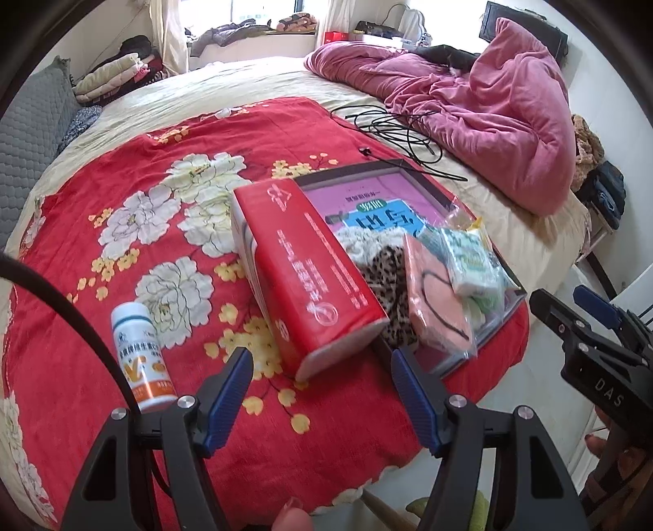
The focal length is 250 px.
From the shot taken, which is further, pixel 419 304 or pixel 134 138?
pixel 134 138

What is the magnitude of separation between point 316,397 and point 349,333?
8.5cm

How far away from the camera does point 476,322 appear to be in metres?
0.228

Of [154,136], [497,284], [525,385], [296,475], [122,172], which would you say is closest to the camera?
[296,475]

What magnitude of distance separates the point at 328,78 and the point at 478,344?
1083 millimetres

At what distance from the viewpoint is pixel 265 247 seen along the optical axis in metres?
0.192

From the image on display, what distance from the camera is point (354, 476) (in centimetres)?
18.0

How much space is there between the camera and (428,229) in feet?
0.880

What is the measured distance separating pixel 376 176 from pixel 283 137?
21.9cm

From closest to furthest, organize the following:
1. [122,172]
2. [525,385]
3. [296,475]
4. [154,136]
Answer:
[296,475] → [122,172] → [154,136] → [525,385]

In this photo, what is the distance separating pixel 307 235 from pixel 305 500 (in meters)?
0.239

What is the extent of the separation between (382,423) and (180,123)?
0.754 meters

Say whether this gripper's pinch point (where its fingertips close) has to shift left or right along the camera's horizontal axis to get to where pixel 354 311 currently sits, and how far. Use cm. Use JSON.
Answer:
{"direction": "right", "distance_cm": 2.2}

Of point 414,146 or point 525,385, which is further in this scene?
point 525,385

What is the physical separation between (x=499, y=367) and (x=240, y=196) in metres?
0.362

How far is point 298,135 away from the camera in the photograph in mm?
458

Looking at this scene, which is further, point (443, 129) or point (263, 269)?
point (443, 129)

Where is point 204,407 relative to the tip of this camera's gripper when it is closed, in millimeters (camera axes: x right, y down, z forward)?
(-41, 8, -58)

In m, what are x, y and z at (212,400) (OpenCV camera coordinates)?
(-0.040, 0.041, 0.076)

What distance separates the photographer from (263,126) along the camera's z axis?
474 millimetres

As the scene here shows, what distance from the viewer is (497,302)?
0.229m

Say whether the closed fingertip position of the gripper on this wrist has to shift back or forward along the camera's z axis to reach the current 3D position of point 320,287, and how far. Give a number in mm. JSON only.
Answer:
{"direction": "forward", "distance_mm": 50}

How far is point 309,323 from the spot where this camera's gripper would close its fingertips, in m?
0.037

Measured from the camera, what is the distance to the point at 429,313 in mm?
177

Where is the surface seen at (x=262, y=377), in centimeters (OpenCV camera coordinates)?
(-5.8, 8.5, 21.9)

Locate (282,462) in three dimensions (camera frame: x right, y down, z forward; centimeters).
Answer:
(-3.6, 14.9, 17.2)

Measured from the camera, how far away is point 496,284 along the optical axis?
20.6 centimetres
